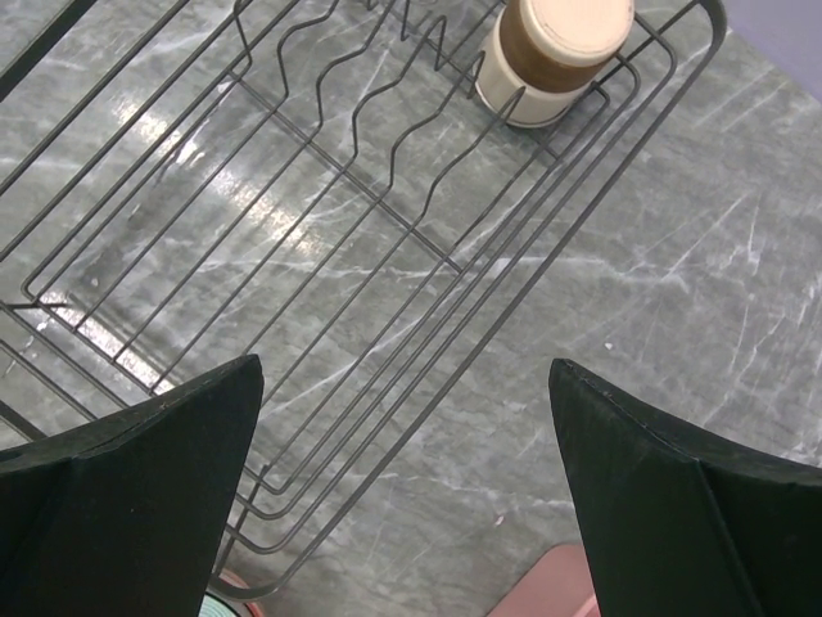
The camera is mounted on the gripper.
<question>Tool tip moves 10 centimetres along its heading. Still short of the cup at pixel column 552, row 53 afterwards? Reply YES or NO.</question>
<answer>YES.</answer>
<question>Am I to the right of the cup at pixel column 552, row 53, meaning I should slide left? Reply YES or NO.</question>
<answer>NO.</answer>
<question>Need depth of the rack at pixel column 323, row 232 from the camera. Use centimetres. Digits only.</question>
<answer>36.0</answer>
